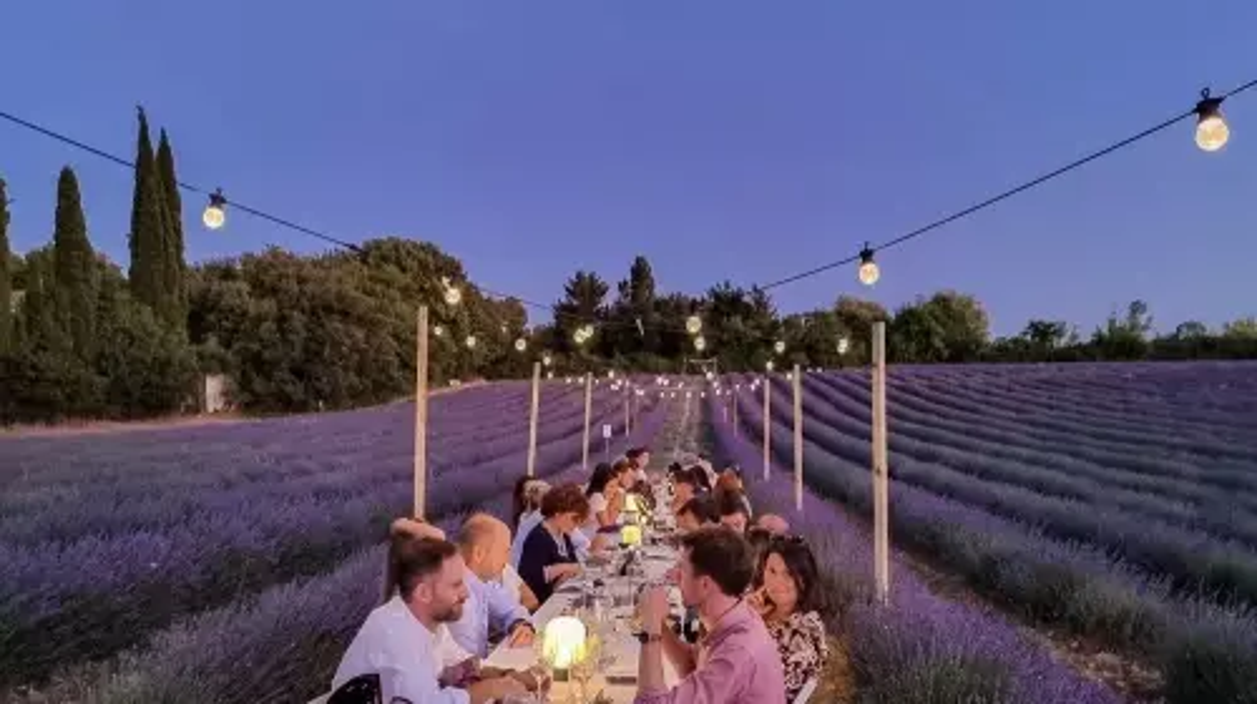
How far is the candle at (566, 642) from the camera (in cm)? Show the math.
Endpoints: (564, 615), (564, 670)
Actual size ~ 16.0 cm
Size in the image = 670 - 615 = 55 px
Focal length ~ 1060 px
Distance from the camera = focal length * actual size / size in the image = 1060 * 16.0 / 55 = 308.4 cm
